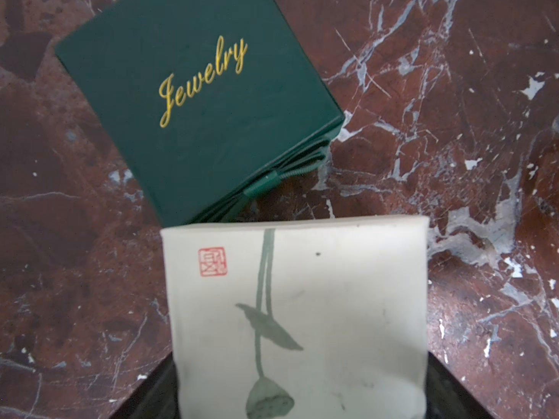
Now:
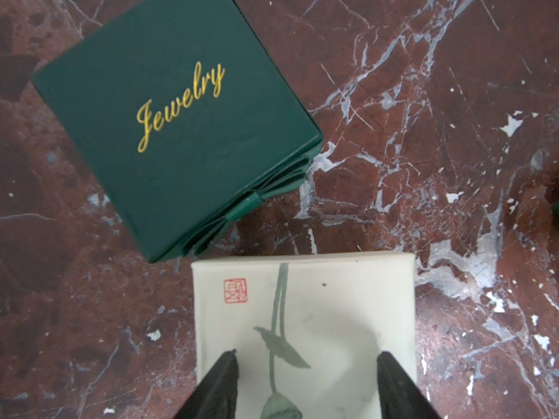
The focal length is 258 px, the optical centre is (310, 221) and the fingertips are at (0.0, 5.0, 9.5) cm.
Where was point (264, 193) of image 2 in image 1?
[283, 172]
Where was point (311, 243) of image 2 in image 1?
[330, 213]
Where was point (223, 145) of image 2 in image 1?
[245, 119]
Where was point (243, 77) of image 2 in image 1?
[266, 53]
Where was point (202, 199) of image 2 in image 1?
[225, 172]
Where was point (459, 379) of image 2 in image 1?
[476, 342]
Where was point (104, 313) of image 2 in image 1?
[132, 286]
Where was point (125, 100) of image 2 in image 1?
[147, 75]
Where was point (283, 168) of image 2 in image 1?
[303, 149]
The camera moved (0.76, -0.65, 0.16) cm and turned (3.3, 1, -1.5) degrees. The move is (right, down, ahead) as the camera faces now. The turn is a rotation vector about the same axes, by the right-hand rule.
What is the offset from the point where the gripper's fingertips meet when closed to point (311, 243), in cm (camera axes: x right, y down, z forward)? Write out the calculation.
Match in image 1: (330, 213)
Lens distortion: small, but non-square pixels can throw off triangulation
Estimated depth ≈ 13.7 cm
Right of the camera = (x - centre x) * depth / focal length = (311 - 310) * 13.7 / 258 = 0.1 cm
Down from the camera = (y - centre y) * depth / focal length = (243 - 221) * 13.7 / 258 = 1.2 cm
From the fingertips = (right, down, depth) - fingertips = (0.1, 1.2, 13.7) - (0.0, 5.0, 9.5) = (0.1, -3.8, 4.2) cm
Is that point where the fingertips would close? no
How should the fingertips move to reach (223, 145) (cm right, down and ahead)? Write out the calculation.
Match in image 1: (245, 119)
Lens distortion: small
Corrected for the turn = (245, 119) rotated by (-3.3, -1, 1.5) degrees = (244, 134)
Disparity in x = 244 - 223 = 21 px
Pixels from centre = 244 - 310 = -66 px
Depth = (focal length * move right - pixels from centre * move ahead) / disparity = (258 * 0.76 - (-66) * 0.16) / 21 = (196.08 - (-10.56)) / 21 = 206.64 / 21 = 9.8 cm
Right of the camera ≈ -3.3 cm
Down from the camera ≈ -2.7 cm
From the fingertips = (right, down, depth) - fingertips = (-3.3, -2.7, 9.8) - (0.0, 5.0, 9.5) = (-3.3, -7.7, 0.3) cm
Is that point where the fingertips would close? no
